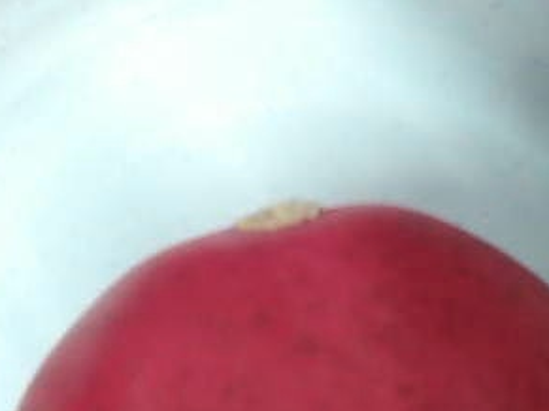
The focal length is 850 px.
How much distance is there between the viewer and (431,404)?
0.07 metres

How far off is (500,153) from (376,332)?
0.08 m

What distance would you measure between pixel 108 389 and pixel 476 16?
9.6cm

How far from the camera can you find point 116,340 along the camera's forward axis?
8.3 cm

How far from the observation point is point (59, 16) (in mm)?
153

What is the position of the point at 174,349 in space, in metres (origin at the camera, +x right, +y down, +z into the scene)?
(-0.009, 0.013, 0.078)

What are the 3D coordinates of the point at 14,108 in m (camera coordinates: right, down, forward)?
(-0.047, -0.018, 0.160)

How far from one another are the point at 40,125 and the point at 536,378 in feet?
0.37

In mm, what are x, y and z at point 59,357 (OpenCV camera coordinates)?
(-22, 16, 89)

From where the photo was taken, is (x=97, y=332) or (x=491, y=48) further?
(x=491, y=48)

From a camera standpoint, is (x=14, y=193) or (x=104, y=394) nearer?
(x=104, y=394)

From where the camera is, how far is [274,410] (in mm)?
72

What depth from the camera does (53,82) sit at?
0.524ft

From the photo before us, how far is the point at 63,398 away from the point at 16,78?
0.09 meters

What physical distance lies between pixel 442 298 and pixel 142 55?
0.10 m

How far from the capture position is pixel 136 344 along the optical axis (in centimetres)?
8.1

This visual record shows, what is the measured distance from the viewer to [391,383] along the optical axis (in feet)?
0.24

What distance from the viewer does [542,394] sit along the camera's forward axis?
7.7 cm

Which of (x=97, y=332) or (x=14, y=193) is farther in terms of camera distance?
(x=14, y=193)

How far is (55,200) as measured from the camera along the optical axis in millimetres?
163

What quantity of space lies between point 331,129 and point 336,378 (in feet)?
0.29
